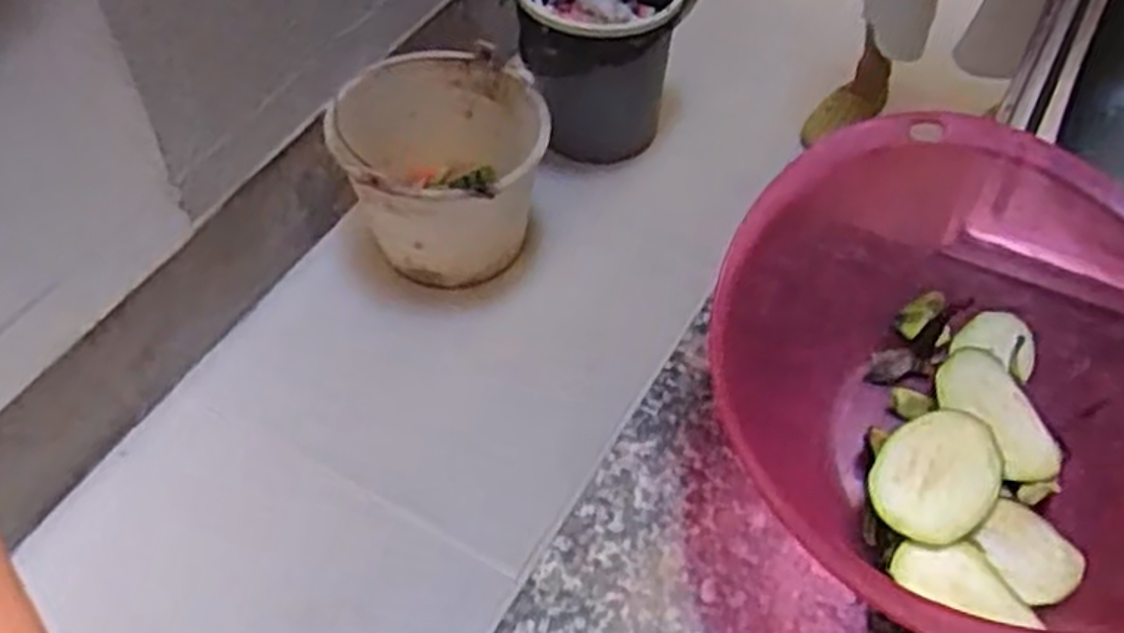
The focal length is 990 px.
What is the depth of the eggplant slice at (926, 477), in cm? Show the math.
Edge pixels: (936, 410), (936, 546)
True size ≈ 6.6 cm
Size in pixels = 546 - 410 = 136 px
Distance = focal length · true size / size in pixels = 990 · 6.6 / 136 = 48.0 cm
